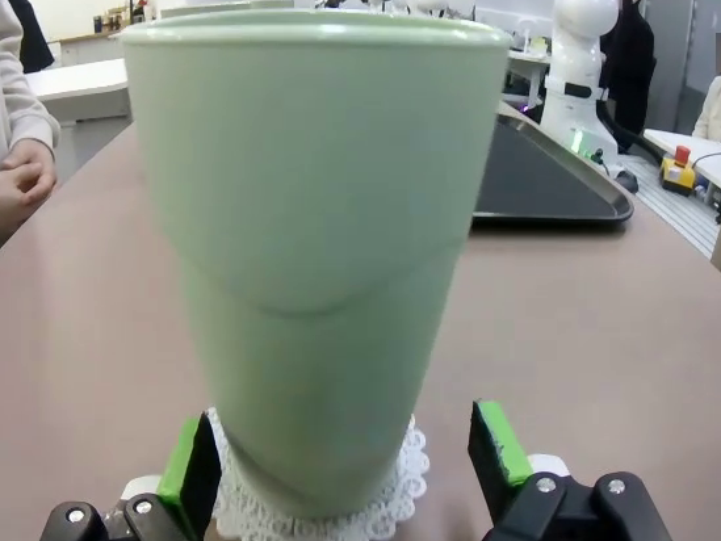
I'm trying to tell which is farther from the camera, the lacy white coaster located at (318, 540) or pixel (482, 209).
pixel (482, 209)
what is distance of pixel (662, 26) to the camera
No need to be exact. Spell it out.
one hundred thirteen inches
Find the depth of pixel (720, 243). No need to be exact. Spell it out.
twenty-three inches
